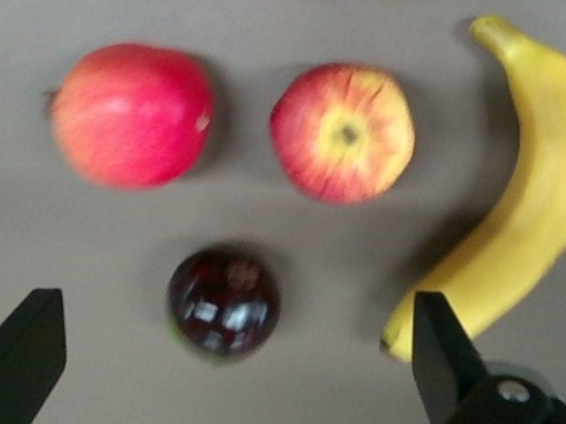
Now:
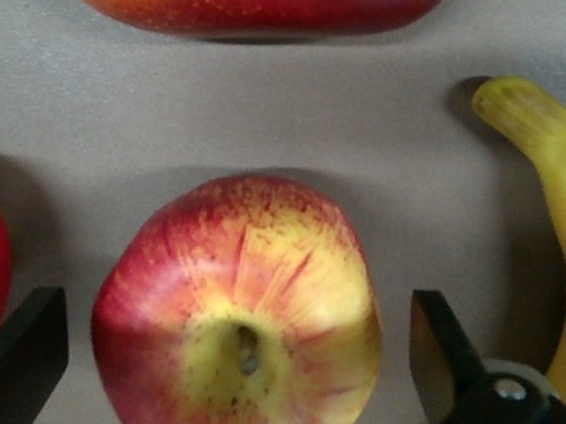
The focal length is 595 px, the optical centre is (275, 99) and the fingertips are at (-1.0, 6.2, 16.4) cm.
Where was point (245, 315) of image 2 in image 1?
[349, 115]
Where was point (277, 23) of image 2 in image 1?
out of view
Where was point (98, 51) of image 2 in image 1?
out of view
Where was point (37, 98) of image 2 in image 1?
[224, 21]
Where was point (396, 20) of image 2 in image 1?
out of view
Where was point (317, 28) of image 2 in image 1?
out of view
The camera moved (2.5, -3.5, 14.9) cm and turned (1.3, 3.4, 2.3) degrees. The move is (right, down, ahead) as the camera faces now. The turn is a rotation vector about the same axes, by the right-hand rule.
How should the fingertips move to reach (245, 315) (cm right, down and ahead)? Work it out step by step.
Same point in image 1: (349, 115)
Lens distortion: small
With the camera's turn undone = (349, 115) rotated by (-1.3, -3.4, -2.3) degrees = (314, 126)
Parallax in y = 126 - 315 = -189 px
Pixels from centre = 126 - 99 = 27 px
Depth = (focal length * move down - pixels from centre * move ahead) / parallax = (595 * (-3.5) - 27 * 14.9) / (-189) = (-2082.5 - 402.3) / (-189) = -2484.8 / (-189) = 13.1 cm
Right of the camera = (x - centre x) * depth / focal length = (245 - 275) * 13.1 / 595 = -0.7 cm
Down from the camera = (y - centre y) * depth / focal length = (315 - 99) * 13.1 / 595 = 4.8 cm
Offset = (right, down, depth) - fingertips = (-0.7, 4.8, 13.1) - (-1.0, 6.2, 16.4) = (0.3, -1.4, -3.3) cm
Between the fingers? maybe
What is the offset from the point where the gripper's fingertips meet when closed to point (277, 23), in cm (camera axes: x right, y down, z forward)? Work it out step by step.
Same point in image 1: out of view, so can't triangulate
Estimated depth: about 15.1 cm
Right of the camera = (x - centre x) * depth / focal length = (277 - 275) * 15.1 / 595 = 0.1 cm
Down from the camera = (y - centre y) * depth / focal length = (23 - 99) * 15.1 / 595 = -1.9 cm
Offset = (right, down, depth) - fingertips = (0.1, -1.9, 15.1) - (-1.0, 6.2, 16.4) = (1.1, -8.1, -1.3) cm
Between the fingers? no
